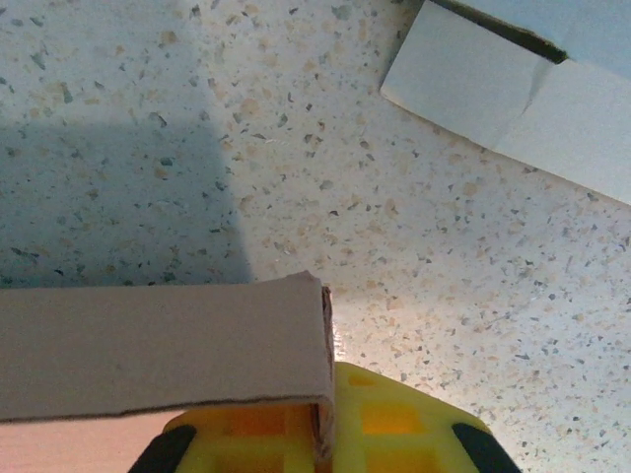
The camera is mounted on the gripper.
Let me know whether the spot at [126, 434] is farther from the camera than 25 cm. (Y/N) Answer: N
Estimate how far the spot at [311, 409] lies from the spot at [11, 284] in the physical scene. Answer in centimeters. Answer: 9.1 cm
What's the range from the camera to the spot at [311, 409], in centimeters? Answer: 6.7 cm
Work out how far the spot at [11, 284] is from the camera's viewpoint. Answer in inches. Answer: 4.1 in
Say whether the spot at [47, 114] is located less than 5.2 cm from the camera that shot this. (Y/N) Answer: N
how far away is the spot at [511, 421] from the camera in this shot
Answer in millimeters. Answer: 137 mm
